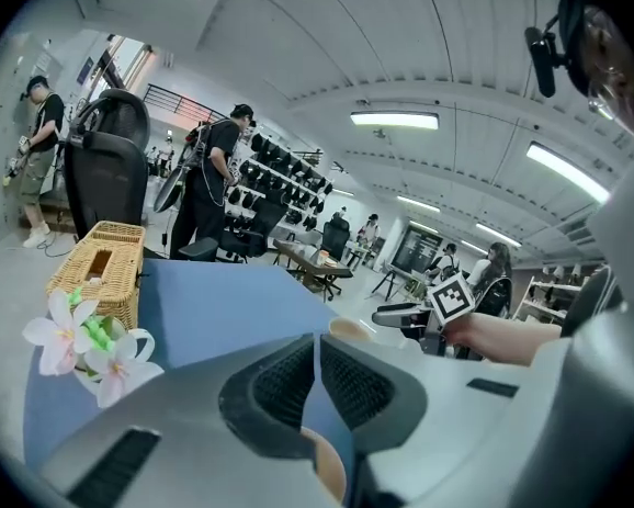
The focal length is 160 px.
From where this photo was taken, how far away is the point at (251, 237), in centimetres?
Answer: Around 158.0 cm
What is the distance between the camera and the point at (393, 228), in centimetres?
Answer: Around 443.9 cm
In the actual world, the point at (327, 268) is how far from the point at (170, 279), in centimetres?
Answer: Around 117.0 cm
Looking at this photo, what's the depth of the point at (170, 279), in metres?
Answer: Around 0.333 m
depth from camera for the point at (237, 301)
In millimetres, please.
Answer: Around 395 mm
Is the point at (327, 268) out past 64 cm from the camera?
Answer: Yes
